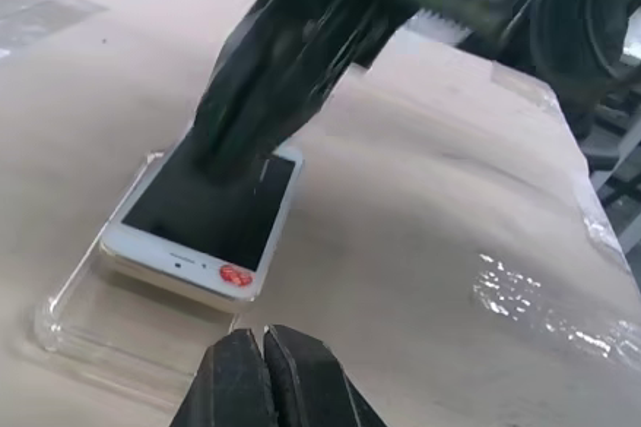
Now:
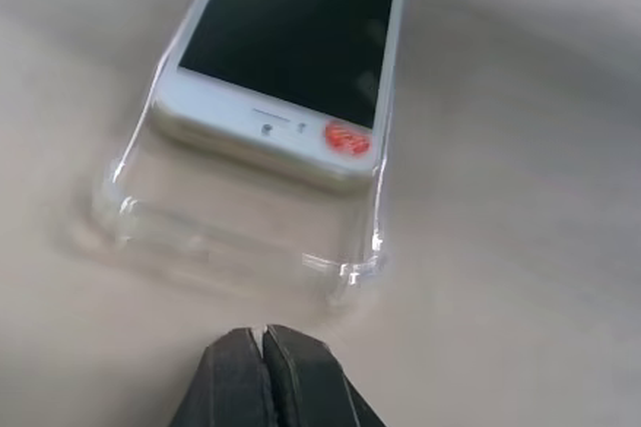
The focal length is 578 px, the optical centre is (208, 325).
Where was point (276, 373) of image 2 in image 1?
on the gripper
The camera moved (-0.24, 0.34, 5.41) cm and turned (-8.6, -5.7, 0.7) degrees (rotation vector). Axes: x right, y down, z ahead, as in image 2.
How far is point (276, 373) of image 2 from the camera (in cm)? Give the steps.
Match in image 1: it moves with the camera, so can't triangulate
Depth by eye: about 7.6 cm
